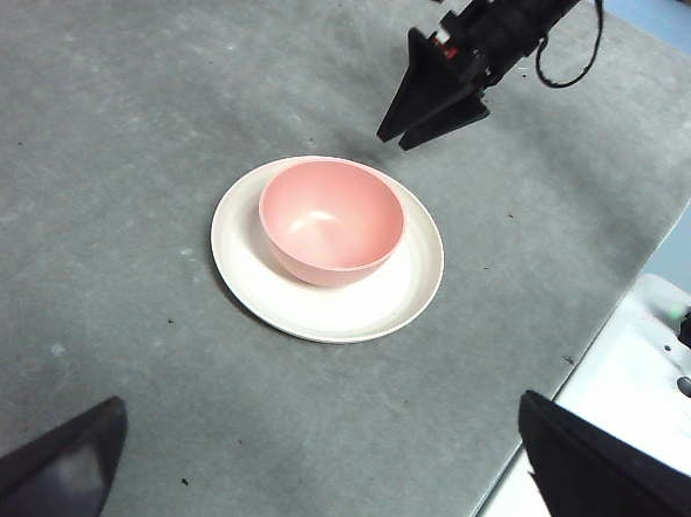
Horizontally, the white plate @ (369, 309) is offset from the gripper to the right.
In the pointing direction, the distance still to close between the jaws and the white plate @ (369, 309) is 0.300 m.
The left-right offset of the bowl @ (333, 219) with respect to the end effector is 0.006 m right.
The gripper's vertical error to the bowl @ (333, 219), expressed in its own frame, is 0.046 m down.
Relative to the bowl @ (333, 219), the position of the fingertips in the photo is lower.
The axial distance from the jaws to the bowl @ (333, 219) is 0.372 m.
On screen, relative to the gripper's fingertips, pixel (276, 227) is higher.
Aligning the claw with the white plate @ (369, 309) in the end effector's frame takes 0.036 m right and 0.105 m down.
